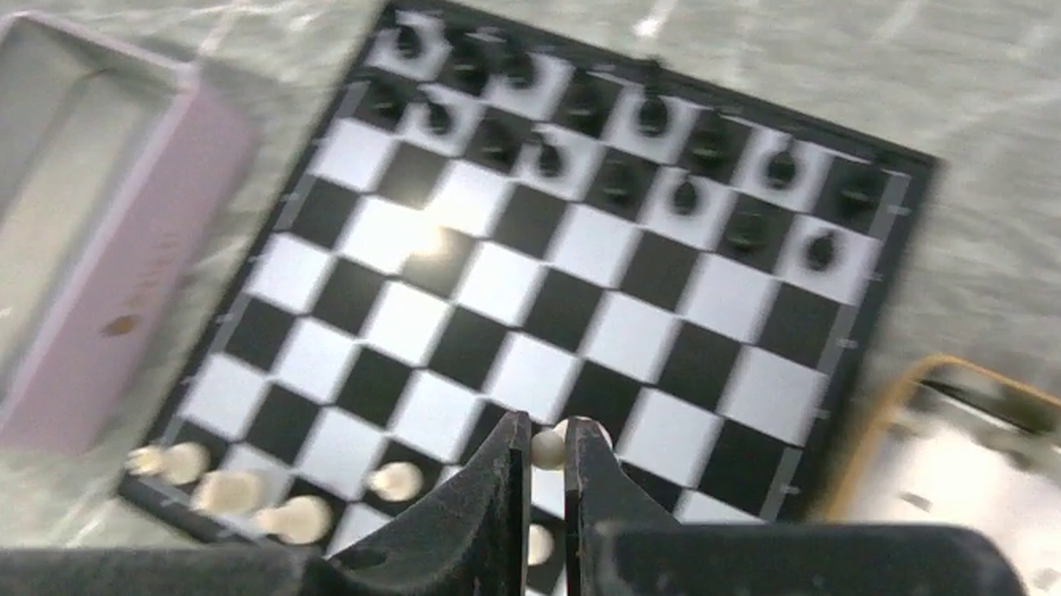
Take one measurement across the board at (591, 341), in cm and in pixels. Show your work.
Actual size ~ 27.5 cm
Opposite edges: (263, 228), (834, 426)
Size in pixels = sqrt((834 - 263)**2 + (426 - 228)**2) = 604 px
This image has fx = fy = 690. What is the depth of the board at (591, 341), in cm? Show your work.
Depth = focal length * actual size / size in pixels = 690 * 27.5 / 604 = 31.4 cm
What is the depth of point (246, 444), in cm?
30.5
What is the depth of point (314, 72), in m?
0.365
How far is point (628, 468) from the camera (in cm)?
28.3
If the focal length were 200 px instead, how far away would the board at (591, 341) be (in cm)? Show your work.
Depth = focal length * actual size / size in pixels = 200 * 27.5 / 604 = 9.1 cm
